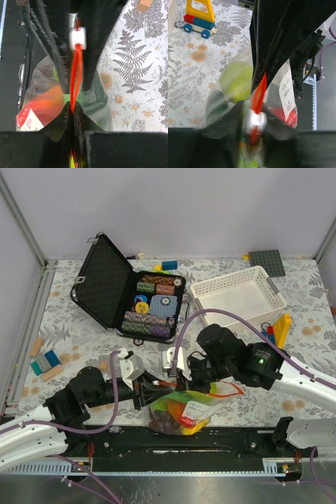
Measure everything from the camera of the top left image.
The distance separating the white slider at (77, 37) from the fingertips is 7 cm.
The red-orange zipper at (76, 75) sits 3 cm from the gripper's fingertips.
